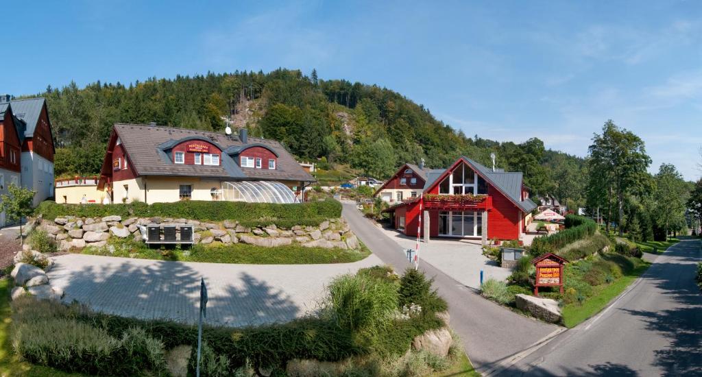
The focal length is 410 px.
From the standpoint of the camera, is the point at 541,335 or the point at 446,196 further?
the point at 446,196

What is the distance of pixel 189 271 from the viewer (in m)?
17.0

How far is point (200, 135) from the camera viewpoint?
29.9m

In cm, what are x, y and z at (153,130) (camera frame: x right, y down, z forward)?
(-1354, -398, 2794)

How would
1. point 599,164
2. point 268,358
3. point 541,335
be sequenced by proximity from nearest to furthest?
point 268,358, point 541,335, point 599,164

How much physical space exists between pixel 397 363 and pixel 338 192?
4859cm

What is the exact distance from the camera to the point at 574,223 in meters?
36.6

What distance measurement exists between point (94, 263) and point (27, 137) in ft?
71.9

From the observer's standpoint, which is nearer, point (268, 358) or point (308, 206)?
point (268, 358)

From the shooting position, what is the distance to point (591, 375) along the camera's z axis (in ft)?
33.6

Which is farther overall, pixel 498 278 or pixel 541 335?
pixel 498 278

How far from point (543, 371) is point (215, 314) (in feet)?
29.5

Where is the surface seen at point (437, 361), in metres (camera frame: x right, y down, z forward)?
(2.20, 4.38, 10.30)

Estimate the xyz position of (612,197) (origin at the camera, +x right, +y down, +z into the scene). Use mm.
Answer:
(36610, 1296, 56906)

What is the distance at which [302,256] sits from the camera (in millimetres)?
20906

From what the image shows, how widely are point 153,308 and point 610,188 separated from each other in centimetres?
5908

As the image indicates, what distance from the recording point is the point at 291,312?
12.2 m

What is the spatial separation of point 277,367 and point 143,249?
1342 centimetres

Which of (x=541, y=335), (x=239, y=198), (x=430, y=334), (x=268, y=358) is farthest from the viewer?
(x=239, y=198)

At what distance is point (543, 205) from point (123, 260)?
78.1 metres

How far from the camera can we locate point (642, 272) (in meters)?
28.1

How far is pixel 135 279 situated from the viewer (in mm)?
14898

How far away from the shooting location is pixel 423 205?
32.7 metres
